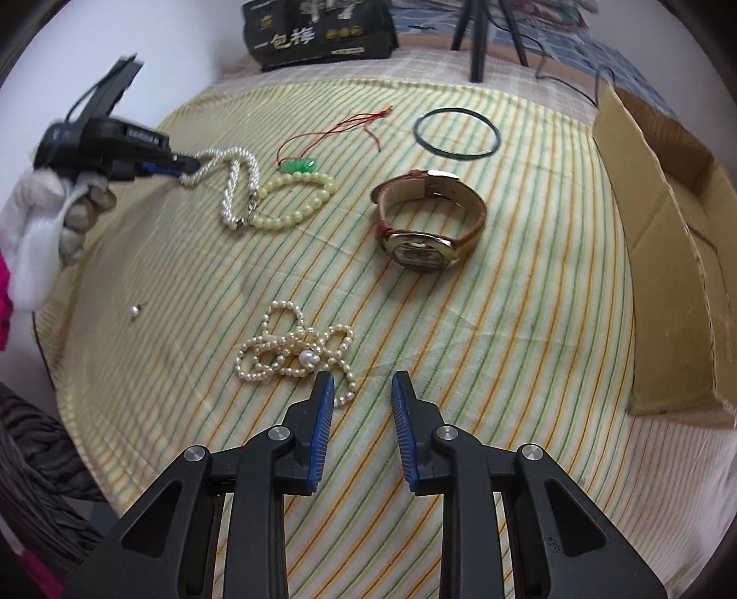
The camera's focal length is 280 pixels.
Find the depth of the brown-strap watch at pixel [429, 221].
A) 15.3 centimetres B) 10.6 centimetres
A
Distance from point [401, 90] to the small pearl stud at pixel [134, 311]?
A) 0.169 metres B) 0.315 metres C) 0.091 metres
B
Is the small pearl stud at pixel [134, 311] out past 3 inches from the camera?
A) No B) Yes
B
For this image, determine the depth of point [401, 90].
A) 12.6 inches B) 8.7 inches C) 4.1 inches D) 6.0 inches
B
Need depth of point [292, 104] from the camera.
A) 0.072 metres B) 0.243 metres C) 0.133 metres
B
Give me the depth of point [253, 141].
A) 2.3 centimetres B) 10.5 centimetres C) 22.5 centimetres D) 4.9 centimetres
C
